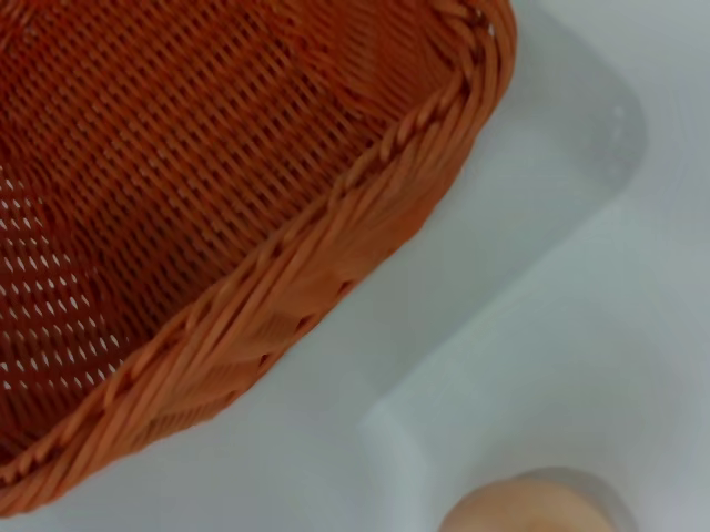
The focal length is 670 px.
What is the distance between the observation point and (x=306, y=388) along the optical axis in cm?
33.0

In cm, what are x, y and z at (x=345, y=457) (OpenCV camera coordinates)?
(-0.8, 9.0, 31.8)

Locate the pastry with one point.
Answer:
[533, 510]

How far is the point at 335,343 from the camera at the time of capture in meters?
0.329

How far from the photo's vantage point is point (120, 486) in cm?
34.9

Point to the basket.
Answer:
(277, 298)

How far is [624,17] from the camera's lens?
32.0 cm

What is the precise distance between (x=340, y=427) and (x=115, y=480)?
124 mm

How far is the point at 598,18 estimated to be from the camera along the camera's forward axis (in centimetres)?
32.4

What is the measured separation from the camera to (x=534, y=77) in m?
0.326

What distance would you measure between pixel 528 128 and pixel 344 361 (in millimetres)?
143

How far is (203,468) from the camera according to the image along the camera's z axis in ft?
1.110

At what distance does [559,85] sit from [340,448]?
0.201 m

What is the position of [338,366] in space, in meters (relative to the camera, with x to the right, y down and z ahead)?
(-0.012, 0.048, 0.327)

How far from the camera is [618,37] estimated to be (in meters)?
0.318
